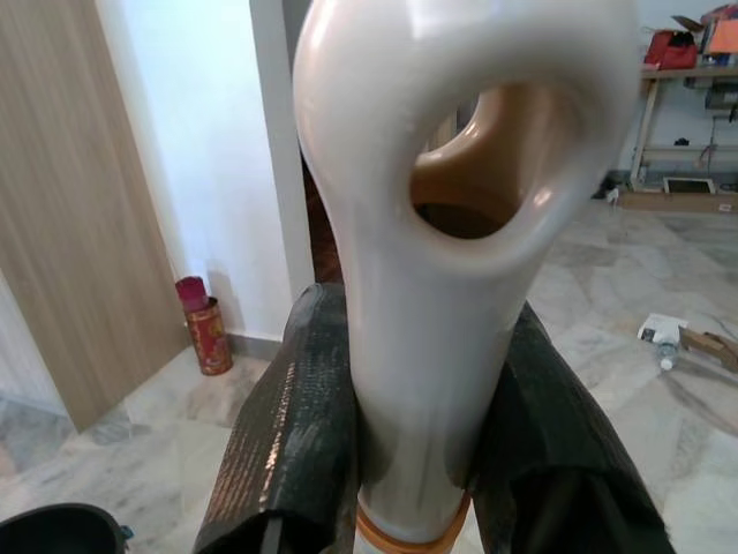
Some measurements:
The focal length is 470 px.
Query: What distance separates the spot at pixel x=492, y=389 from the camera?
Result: approx. 64 mm
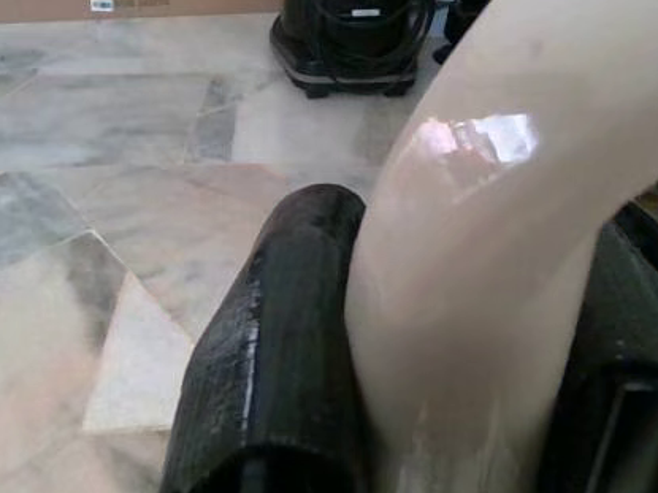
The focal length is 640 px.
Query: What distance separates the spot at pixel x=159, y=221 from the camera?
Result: approx. 1053 mm
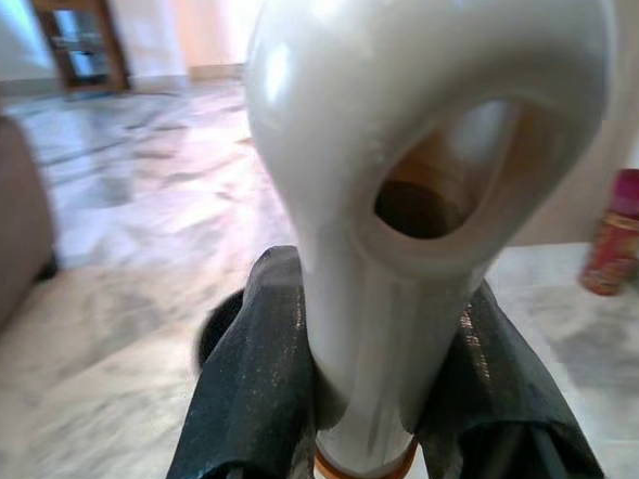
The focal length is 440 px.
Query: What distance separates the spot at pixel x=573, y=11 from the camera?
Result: approx. 53 mm
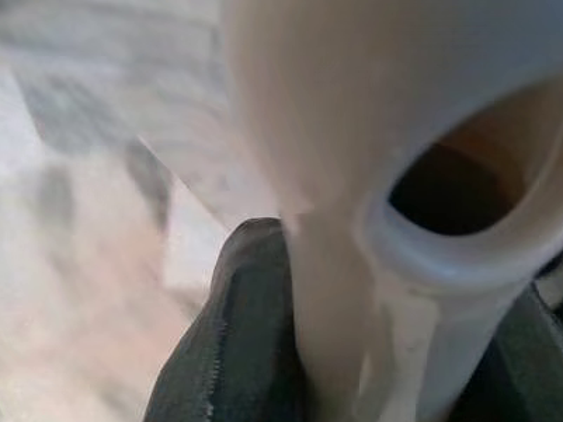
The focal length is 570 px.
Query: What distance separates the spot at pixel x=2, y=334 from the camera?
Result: approx. 866 mm
